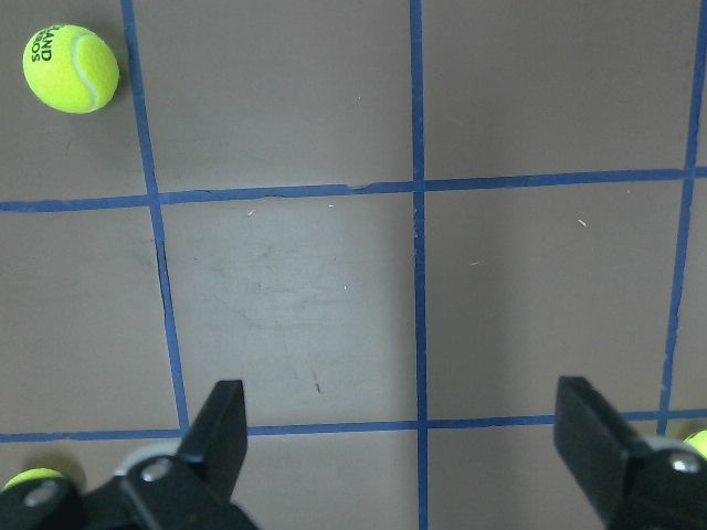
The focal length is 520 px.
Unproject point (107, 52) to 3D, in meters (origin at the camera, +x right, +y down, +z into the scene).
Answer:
(-0.201, -0.167, 0.407)

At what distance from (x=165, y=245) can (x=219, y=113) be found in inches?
5.16

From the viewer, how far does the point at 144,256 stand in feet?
1.57

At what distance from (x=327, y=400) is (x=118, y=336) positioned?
0.694ft

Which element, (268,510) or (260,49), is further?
(268,510)

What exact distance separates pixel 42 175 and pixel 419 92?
0.34 meters

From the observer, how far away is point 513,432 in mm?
520

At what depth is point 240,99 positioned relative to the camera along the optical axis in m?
0.45

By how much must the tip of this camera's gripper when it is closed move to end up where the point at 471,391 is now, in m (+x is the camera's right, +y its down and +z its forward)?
(0.095, 0.088, 0.350)

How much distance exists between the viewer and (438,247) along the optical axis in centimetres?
47.5

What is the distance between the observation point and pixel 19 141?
0.46m

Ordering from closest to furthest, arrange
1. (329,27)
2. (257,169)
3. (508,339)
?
(329,27) < (257,169) < (508,339)

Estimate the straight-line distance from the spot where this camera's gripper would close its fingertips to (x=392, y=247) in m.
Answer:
0.32

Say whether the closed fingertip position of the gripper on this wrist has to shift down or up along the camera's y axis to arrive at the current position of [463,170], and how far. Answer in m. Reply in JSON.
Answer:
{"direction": "up", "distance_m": 0.121}

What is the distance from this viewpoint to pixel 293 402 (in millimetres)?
514

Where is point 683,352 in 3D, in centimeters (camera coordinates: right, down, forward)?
(31.0, 8.7, 49.8)

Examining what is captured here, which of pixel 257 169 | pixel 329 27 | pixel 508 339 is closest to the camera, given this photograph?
pixel 329 27

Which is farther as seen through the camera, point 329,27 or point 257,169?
point 257,169

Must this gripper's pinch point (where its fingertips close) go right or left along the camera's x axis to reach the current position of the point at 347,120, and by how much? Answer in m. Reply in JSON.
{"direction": "left", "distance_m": 0.025}

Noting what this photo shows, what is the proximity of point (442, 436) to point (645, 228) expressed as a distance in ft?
0.91

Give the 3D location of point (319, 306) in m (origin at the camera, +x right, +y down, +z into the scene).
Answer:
(-0.040, 0.041, 0.489)

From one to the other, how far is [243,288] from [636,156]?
374 millimetres

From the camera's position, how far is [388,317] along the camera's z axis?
0.49 meters

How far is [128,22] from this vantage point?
0.43 m

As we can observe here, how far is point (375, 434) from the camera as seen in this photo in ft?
1.71

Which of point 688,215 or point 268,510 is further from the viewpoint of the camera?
point 268,510
